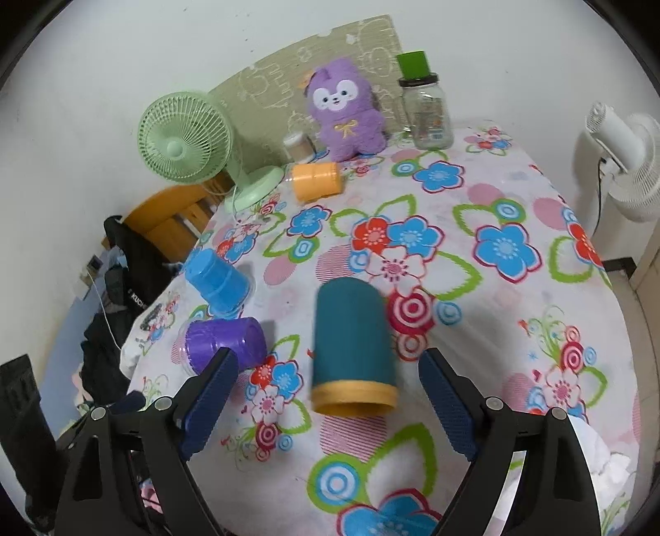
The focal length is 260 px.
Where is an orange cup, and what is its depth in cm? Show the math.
Pixel: (314, 181)
Edges: (292, 185), (341, 177)
Span in pixels = √((341 - 292)² + (185 - 177)²) = 50 px
True span ≈ 8.0 cm
Distance from the camera = focal length · true span / span in pixels = 260 · 8.0 / 50 = 41.6 cm
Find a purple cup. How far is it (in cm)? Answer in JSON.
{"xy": [241, 335], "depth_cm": 23.5}
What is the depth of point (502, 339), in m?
0.18
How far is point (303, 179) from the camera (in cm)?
38.5
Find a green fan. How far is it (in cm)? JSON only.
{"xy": [186, 140], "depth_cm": 37.0}
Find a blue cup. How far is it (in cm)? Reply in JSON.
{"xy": [218, 281], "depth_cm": 30.7}
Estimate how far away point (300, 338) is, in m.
0.27
